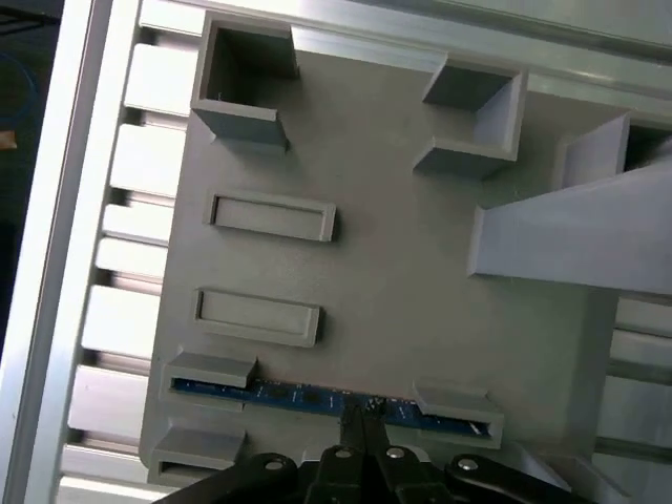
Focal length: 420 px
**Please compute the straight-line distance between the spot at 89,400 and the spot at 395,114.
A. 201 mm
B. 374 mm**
A. 201 mm

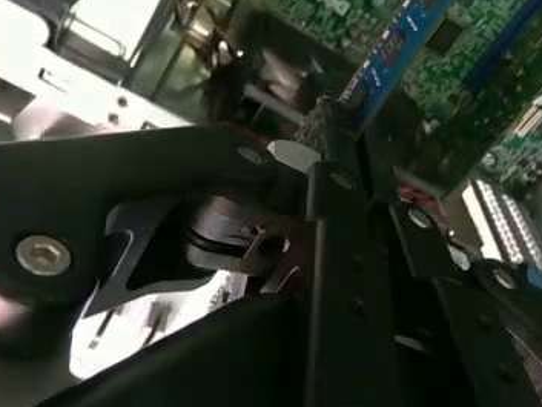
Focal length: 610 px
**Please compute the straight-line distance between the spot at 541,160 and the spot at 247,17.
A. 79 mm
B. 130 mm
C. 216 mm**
C. 216 mm

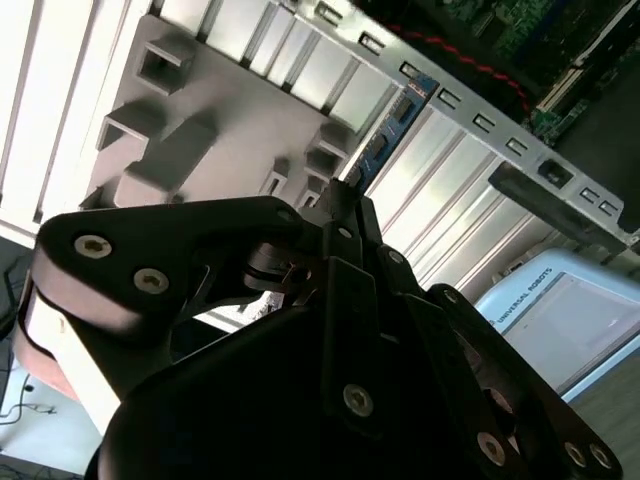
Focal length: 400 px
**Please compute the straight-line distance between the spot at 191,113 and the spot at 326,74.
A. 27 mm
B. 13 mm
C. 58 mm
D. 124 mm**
D. 124 mm

